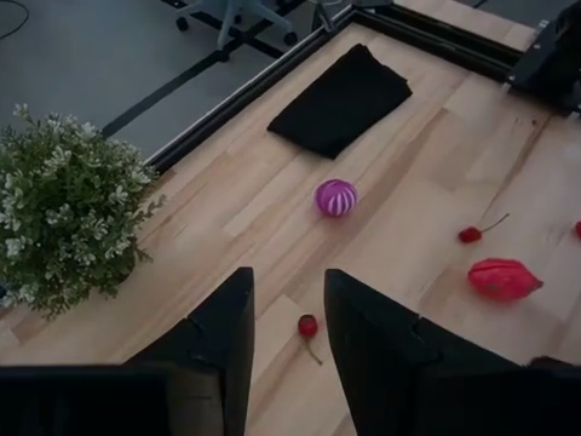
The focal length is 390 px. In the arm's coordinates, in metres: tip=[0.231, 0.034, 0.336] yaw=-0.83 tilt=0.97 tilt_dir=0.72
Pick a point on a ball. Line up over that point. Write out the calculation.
Ball: at (335, 194)
Going straight down, the gripper lands: below the image
Gap right in the image ≈ 0.101 m
Gap up in the image ≈ 0.271 m
Image right, in the arm's axes = (cos(yaw), sin(yaw)) = (cos(-0.83), sin(-0.83)) = (0.675, -0.738)
Image up, in the arm's axes = (-sin(yaw), cos(yaw)) = (0.738, 0.675)
Move = gap right · image right + gap up · image up = 0.101 · (0.675, -0.738) + 0.271 · (0.738, 0.675) = (0.268, 0.108) m
New position = tip + move = (0.231, 0.034) + (0.268, 0.108) = (0.499, 0.142) m
Length of the move = √(0.268² + 0.108²) = 0.289 m
Lined up already (within 0.02 m)? 0.289 ≥ 0.02, so no
